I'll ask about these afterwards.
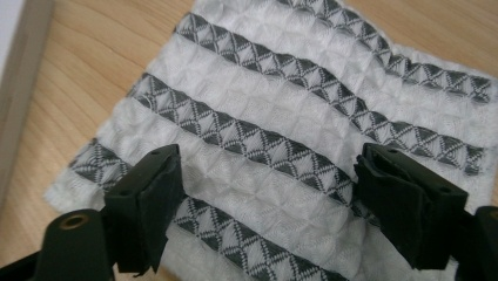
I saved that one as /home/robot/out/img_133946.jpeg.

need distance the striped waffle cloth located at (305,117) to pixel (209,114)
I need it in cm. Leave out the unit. 4
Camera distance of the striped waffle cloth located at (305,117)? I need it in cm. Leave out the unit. 10
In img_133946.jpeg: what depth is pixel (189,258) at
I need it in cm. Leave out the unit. 8
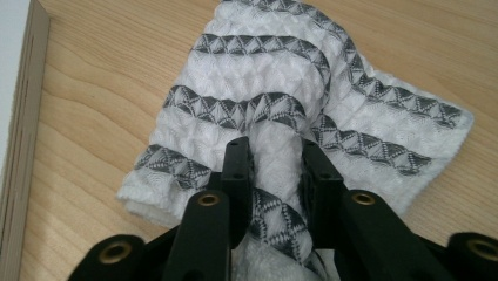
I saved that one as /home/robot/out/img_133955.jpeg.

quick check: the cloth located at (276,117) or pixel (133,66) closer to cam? cloth located at (276,117)
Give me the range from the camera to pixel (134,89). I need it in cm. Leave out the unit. 14
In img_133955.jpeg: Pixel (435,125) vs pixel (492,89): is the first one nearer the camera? yes
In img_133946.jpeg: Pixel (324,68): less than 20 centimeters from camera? yes
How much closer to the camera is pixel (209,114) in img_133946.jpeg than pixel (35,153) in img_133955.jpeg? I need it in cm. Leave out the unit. 2
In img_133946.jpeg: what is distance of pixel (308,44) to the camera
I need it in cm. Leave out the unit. 12
